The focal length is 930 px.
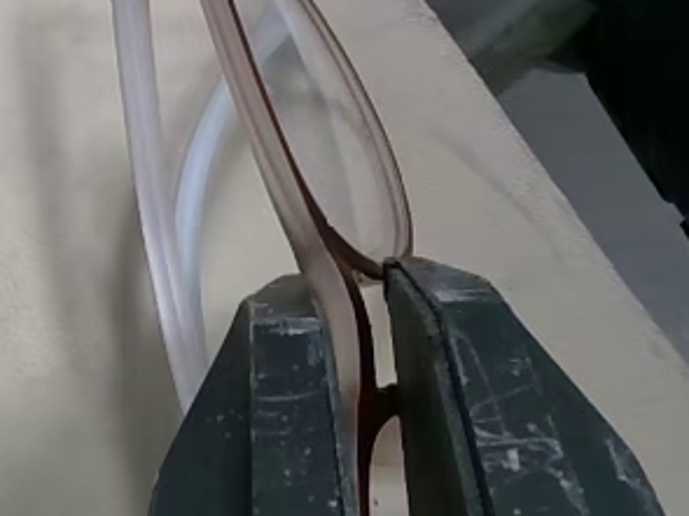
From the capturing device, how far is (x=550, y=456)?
0.229 feet

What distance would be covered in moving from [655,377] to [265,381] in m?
0.080

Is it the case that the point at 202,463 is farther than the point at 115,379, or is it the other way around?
the point at 115,379

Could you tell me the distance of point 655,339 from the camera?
140 millimetres

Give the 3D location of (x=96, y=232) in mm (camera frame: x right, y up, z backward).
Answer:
(-35, 4, -128)

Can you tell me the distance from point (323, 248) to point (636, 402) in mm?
55

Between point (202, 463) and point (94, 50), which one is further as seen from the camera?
point (94, 50)

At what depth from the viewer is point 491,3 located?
32.8 centimetres

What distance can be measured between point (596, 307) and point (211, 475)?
8.6 cm

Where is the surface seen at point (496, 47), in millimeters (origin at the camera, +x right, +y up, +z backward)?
(56, 78, -344)

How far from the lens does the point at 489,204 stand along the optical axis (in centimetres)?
14.2

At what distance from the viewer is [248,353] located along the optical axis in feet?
0.260

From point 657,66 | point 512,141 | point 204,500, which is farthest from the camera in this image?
point 657,66

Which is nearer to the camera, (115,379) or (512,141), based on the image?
(115,379)

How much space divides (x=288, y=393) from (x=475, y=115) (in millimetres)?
83

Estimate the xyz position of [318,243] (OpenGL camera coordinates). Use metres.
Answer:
(-0.003, 0.002, -0.110)

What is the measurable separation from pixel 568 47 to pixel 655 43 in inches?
1.77

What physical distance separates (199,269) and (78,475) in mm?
32

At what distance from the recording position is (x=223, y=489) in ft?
0.221

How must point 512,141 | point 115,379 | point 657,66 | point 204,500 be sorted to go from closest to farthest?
point 204,500 → point 115,379 → point 512,141 → point 657,66

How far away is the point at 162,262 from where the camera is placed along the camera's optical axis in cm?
12.8

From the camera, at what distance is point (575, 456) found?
70 mm

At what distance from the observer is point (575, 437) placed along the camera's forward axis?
7.2cm
